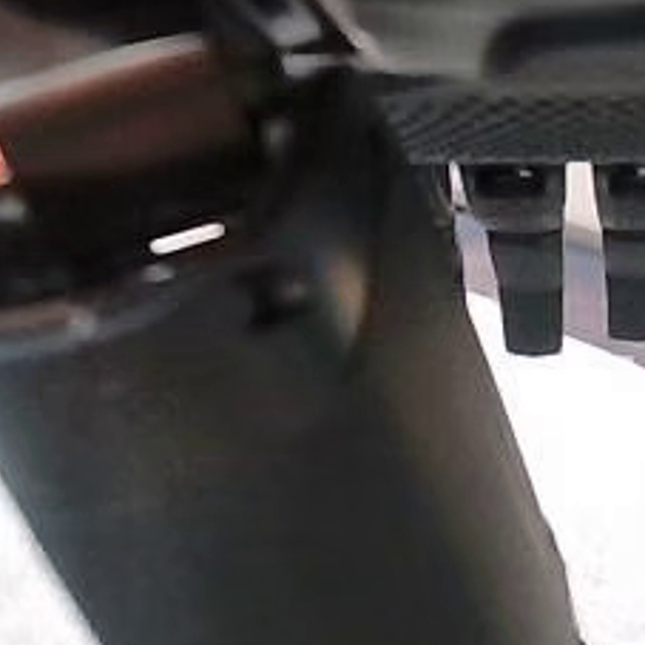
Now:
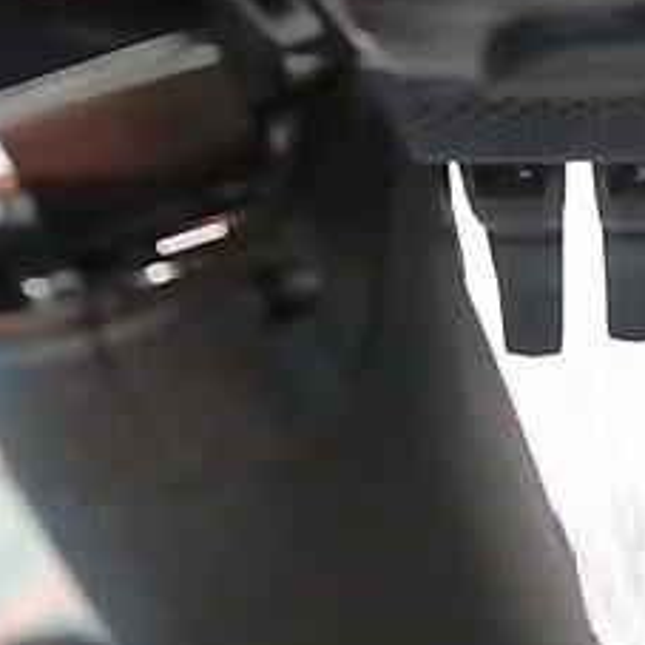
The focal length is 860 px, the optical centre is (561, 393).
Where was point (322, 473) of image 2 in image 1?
on the gripper
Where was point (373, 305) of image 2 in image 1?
on the gripper
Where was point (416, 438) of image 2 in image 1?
on the gripper
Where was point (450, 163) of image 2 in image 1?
on the gripper
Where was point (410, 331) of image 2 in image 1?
on the gripper
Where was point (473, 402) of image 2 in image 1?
on the gripper
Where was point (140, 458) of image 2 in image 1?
on the gripper
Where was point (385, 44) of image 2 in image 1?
on the gripper
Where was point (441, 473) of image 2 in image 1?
on the gripper
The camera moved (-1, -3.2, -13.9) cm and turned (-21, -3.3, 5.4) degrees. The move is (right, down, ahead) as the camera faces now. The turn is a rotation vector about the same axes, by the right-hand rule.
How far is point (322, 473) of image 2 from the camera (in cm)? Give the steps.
In image 1: it moves with the camera, so can't triangulate
Estimated depth ≈ 6.8 cm
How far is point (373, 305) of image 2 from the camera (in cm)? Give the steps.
In image 1: it moves with the camera, so can't triangulate
Estimated depth ≈ 6.6 cm
